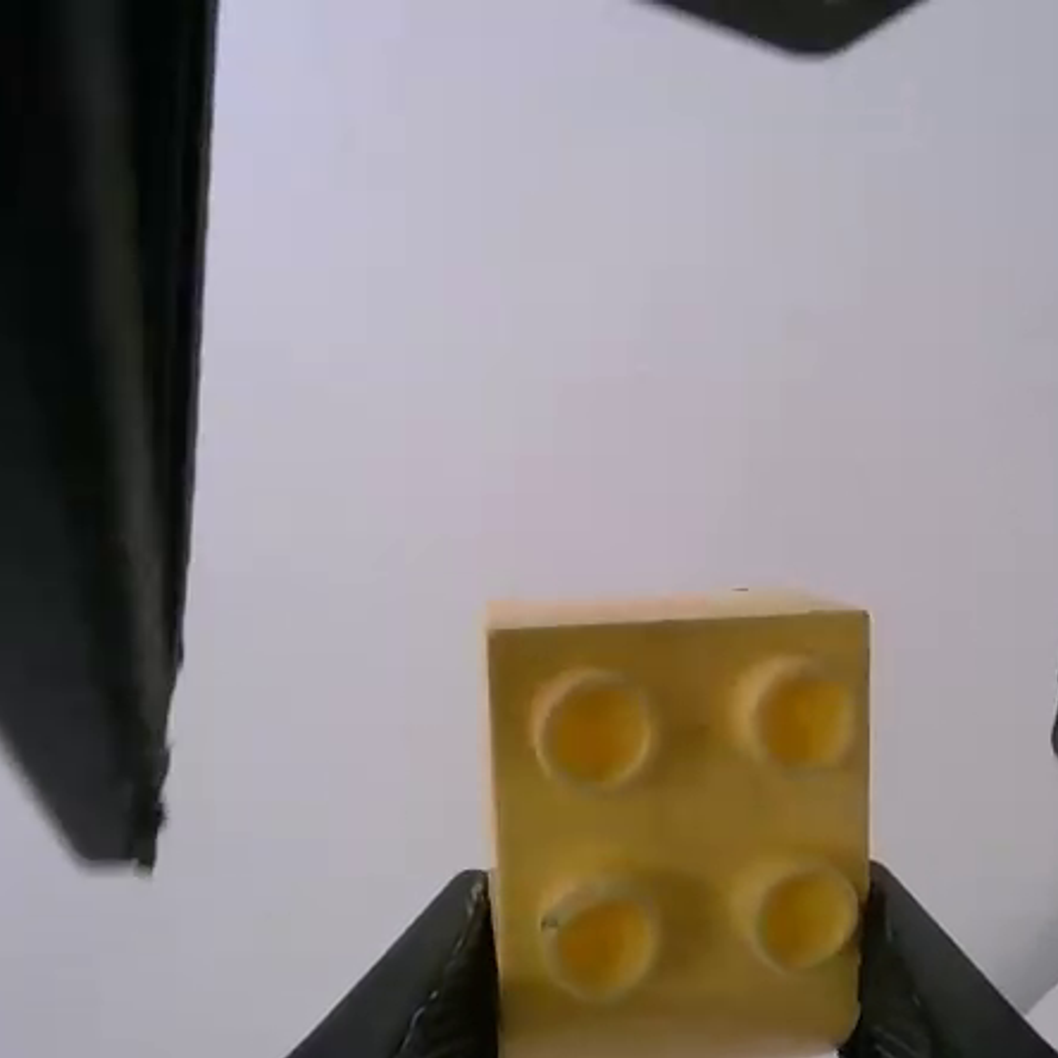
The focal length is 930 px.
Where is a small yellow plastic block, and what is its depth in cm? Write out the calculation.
Pixel: (677, 739)
Edge pixels: (496, 847), (865, 842)
Size in the image = √((865 − 496)² + (847 − 842)²) = 369 px
Real size ≈ 3.0 cm
Depth = focal length × real size ÷ size in the image = 930 × 3.0 ÷ 369 = 7.6 cm
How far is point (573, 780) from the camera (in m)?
0.072
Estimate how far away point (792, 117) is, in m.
0.404
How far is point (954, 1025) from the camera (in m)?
0.062
